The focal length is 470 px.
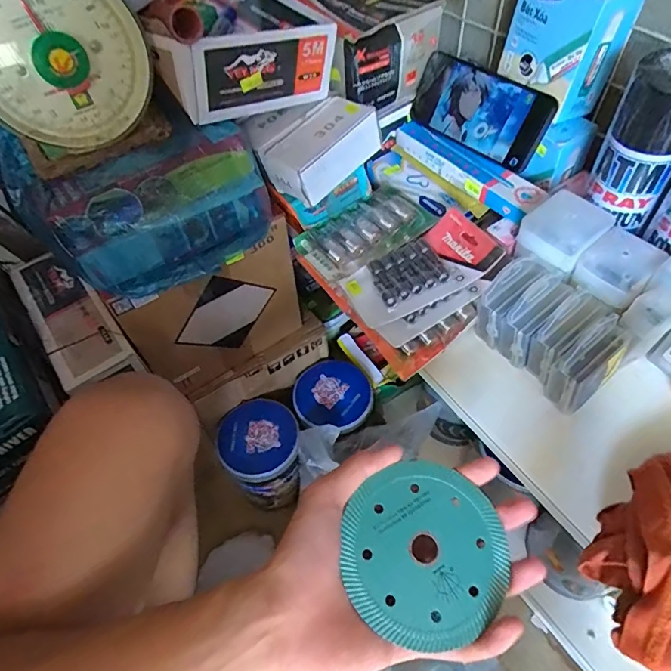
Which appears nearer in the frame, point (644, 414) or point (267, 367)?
point (644, 414)

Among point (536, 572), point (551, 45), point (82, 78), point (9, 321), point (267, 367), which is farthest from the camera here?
point (267, 367)

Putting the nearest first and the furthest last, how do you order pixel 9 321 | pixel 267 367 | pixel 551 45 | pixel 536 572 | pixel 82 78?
pixel 536 572
pixel 82 78
pixel 551 45
pixel 9 321
pixel 267 367

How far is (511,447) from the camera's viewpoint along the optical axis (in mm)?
446

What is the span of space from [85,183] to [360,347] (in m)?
0.46

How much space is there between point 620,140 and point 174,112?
1.306 ft

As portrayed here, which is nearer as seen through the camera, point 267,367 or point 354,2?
point 354,2

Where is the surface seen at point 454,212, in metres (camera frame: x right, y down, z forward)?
(0.124, -0.128, 0.493)

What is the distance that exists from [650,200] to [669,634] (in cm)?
35.4

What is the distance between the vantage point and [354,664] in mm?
255

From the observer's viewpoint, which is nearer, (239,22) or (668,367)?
(668,367)

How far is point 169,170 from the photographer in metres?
0.44

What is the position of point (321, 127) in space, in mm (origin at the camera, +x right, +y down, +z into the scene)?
(-15, -217, 496)

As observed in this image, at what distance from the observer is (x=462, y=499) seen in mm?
298

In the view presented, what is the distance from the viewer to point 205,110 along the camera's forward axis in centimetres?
44.8

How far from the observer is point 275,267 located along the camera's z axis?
0.57m

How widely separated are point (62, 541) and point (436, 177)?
49.9 cm

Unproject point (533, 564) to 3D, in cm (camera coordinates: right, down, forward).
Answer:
(11.5, 13.3, 27.5)

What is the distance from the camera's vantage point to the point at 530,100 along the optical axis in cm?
47.4

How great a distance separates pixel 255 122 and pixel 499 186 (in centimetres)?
26.7

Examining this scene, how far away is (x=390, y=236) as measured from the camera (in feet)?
1.64

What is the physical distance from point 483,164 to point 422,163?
0.08 metres

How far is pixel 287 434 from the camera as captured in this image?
663 millimetres
